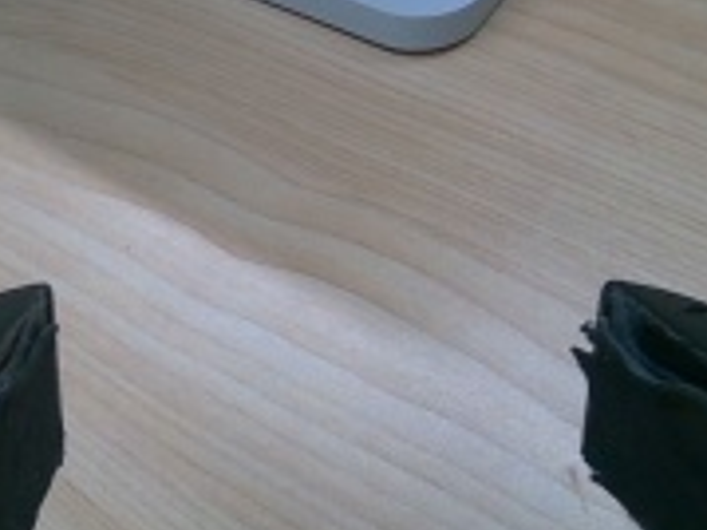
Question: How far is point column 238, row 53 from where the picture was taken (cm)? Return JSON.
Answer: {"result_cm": 26.2}

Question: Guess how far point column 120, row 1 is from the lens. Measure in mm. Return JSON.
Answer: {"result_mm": 276}

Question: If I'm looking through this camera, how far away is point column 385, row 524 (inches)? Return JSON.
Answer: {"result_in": 7.2}

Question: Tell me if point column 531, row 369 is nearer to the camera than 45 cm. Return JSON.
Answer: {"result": true}

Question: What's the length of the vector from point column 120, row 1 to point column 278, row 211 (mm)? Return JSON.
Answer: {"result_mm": 103}

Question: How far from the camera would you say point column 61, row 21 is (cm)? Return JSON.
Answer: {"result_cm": 27.2}

